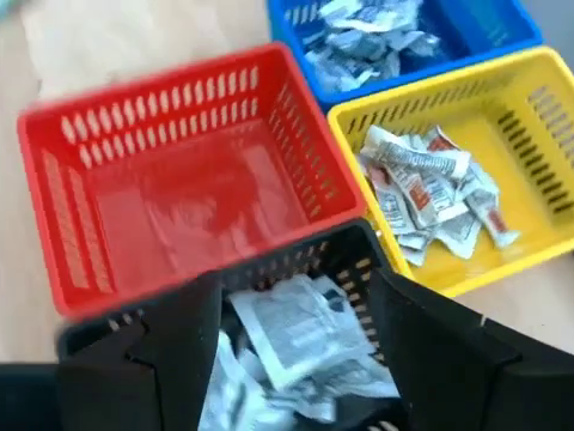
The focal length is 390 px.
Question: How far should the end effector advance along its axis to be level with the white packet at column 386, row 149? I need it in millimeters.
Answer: 140 mm

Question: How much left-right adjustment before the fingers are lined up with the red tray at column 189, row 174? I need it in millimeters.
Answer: Left: 54 mm

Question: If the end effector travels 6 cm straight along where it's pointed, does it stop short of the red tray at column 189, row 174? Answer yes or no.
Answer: Yes

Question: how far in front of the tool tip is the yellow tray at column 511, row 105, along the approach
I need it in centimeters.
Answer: 17.3 cm

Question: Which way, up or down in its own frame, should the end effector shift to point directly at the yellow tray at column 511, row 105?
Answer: Up

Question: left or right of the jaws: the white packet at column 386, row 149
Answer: Right

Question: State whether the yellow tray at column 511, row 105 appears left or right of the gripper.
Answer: Right

